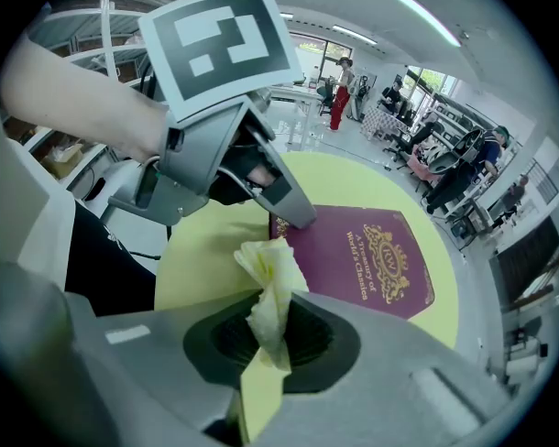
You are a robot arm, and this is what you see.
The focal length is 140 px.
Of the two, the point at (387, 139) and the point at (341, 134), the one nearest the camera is the point at (341, 134).
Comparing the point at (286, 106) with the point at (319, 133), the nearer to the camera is the point at (286, 106).
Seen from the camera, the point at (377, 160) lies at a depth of 2.02 meters.
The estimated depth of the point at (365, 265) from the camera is 0.14 meters.
